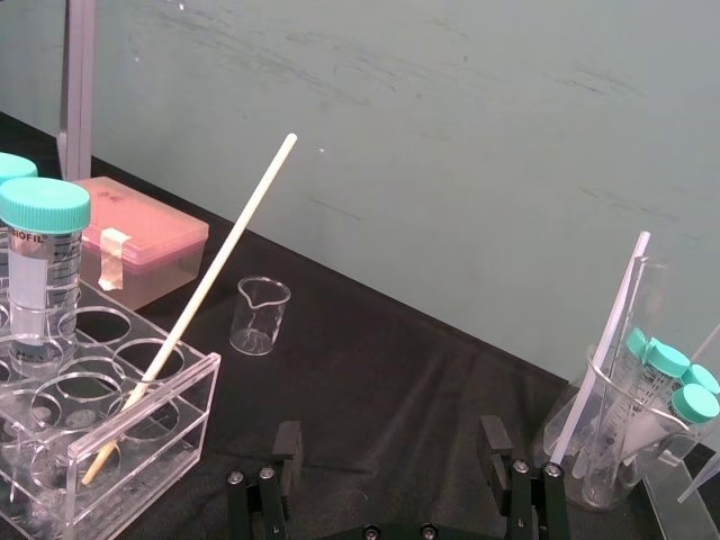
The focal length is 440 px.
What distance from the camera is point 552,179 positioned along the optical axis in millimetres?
652

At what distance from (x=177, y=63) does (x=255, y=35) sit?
0.169 m

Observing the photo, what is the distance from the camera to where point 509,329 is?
745 millimetres

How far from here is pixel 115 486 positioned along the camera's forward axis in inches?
7.27

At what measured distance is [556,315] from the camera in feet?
2.335

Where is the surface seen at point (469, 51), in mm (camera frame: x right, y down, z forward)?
(153, -328, 638)

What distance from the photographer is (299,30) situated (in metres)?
0.704

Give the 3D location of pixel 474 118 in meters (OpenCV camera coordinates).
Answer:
(0.165, -0.238, 0.663)

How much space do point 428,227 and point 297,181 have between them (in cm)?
24.7

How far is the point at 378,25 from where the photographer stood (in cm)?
66.6

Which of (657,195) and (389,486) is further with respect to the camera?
(657,195)

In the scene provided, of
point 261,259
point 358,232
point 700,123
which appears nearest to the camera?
point 261,259

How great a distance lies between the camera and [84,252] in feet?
1.064

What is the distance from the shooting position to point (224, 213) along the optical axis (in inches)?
34.07

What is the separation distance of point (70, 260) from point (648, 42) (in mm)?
688

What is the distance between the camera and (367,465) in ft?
0.936

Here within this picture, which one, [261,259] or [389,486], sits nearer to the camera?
[389,486]

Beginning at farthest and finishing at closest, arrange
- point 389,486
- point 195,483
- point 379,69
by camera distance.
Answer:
point 379,69 → point 389,486 → point 195,483

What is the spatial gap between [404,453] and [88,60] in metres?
0.470

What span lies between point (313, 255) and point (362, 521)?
2.015 ft

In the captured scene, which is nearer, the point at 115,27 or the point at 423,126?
the point at 423,126

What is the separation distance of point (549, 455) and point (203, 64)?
797 millimetres

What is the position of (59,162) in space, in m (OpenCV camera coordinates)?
(-0.363, -0.136, 0.522)
